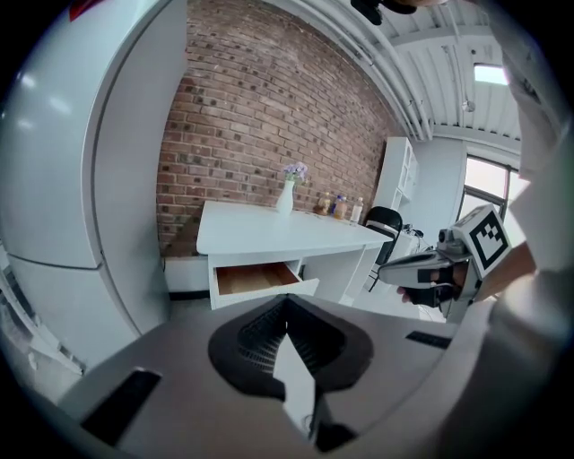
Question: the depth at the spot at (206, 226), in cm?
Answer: 38.7 cm.

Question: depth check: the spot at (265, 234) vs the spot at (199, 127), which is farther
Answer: The spot at (199, 127).

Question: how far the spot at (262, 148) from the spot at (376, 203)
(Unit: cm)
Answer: 151.0 cm.

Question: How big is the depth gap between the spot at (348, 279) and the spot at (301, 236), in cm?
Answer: 35.2 cm.

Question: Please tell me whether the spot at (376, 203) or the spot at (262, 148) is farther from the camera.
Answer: The spot at (376, 203).

